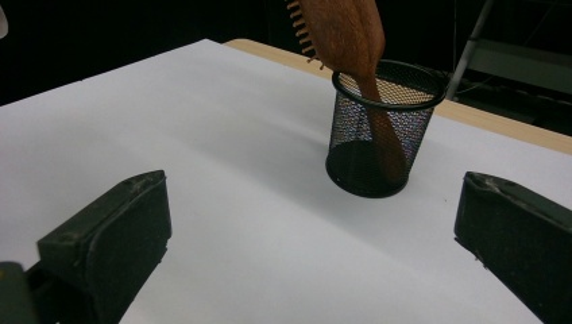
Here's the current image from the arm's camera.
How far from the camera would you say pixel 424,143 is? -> 0.335 meters
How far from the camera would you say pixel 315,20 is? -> 0.227 meters
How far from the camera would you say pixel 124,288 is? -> 0.064 meters
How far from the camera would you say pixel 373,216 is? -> 0.255 meters
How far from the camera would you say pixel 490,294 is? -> 0.204 meters
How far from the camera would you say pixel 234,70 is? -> 0.476 meters
